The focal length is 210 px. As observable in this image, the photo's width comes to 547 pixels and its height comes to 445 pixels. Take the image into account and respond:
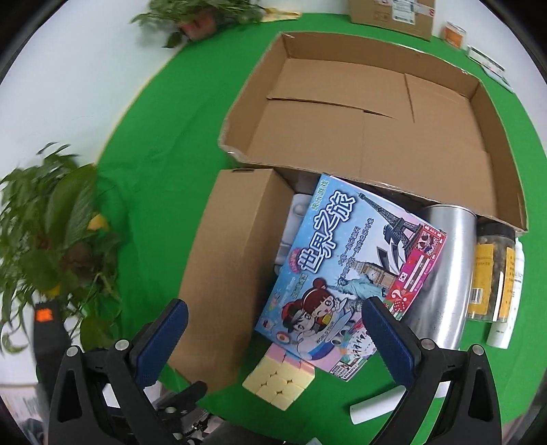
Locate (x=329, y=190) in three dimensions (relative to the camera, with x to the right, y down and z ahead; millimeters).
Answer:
(53, -38, 183)

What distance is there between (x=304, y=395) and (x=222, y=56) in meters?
0.758

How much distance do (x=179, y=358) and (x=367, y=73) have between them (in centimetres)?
55.7

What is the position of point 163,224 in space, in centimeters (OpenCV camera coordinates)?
(-19.1, -1.6, 33.9)

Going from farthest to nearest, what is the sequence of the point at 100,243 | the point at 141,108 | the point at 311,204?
the point at 141,108, the point at 100,243, the point at 311,204

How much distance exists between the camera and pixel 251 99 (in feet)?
0.885

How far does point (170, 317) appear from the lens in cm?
8.6

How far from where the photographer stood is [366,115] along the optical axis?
0.903ft

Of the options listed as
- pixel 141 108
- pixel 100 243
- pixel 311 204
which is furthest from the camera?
pixel 141 108

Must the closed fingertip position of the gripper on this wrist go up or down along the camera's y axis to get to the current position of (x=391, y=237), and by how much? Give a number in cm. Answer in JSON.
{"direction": "up", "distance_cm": 3.2}

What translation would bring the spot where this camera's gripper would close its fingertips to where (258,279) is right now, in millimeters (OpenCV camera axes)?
(-15, 16, 105)

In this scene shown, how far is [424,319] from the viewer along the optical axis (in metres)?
0.161

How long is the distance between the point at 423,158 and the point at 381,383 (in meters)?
0.333

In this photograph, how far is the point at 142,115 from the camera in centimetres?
43.8

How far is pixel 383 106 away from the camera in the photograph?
272 mm

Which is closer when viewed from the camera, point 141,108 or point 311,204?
point 311,204

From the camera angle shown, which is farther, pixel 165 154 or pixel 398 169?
pixel 165 154

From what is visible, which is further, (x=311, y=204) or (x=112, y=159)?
(x=112, y=159)

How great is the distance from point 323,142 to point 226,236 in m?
0.197

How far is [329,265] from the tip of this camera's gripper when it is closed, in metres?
0.080

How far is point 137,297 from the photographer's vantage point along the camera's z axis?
32.3 cm

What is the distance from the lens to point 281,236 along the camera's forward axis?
0.257 metres

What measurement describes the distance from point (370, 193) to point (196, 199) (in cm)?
26.8

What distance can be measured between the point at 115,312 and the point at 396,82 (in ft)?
2.402

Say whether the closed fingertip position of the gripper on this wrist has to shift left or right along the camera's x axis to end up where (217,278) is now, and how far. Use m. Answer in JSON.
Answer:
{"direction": "left", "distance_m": 0.058}

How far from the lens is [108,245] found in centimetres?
32.1

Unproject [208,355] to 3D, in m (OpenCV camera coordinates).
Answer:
(-0.069, 0.136, 0.197)
